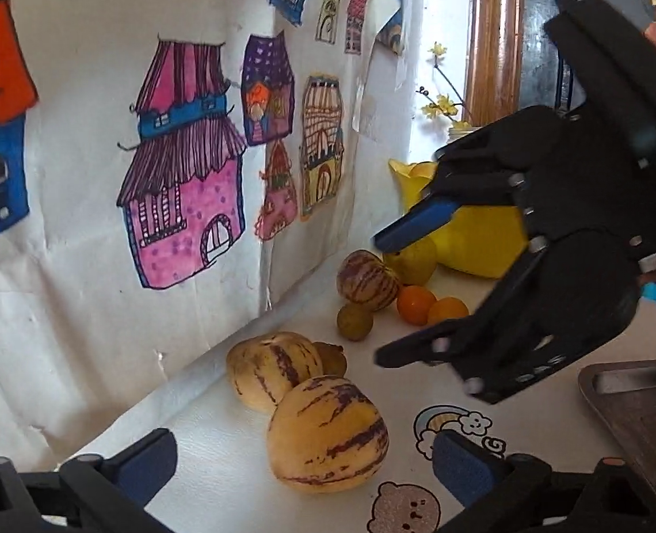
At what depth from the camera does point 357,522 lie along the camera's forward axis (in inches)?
6.26

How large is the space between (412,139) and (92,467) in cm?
53.2

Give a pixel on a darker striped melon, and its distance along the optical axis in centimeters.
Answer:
[366,280], 33.1 centimeters

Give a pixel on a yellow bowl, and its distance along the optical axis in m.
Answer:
(479,242), 0.408 m

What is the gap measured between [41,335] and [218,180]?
114 millimetres

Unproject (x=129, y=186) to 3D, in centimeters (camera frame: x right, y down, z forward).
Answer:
(-7.7, -3.4, 15.4)

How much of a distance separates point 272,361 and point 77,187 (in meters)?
0.12

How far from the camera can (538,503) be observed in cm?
7.4

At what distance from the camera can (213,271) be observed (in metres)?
0.21

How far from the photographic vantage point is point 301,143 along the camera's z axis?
26.9cm

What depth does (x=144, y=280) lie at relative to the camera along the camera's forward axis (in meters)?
0.17

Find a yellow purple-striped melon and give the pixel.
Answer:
(329, 435)

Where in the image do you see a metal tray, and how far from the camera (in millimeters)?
[645, 392], 264 millimeters

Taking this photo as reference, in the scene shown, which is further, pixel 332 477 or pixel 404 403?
pixel 404 403

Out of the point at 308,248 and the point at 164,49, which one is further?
the point at 308,248

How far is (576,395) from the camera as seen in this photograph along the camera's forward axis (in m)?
0.26

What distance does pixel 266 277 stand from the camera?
252 millimetres

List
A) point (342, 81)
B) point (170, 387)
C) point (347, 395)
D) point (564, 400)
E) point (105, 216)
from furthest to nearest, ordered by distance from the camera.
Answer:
point (342, 81) > point (564, 400) > point (170, 387) > point (347, 395) > point (105, 216)

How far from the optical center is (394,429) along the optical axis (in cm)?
22.0

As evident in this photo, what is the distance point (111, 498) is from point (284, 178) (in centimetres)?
21.2

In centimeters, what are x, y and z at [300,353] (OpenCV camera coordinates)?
(-1.4, 4.3, 21.1)
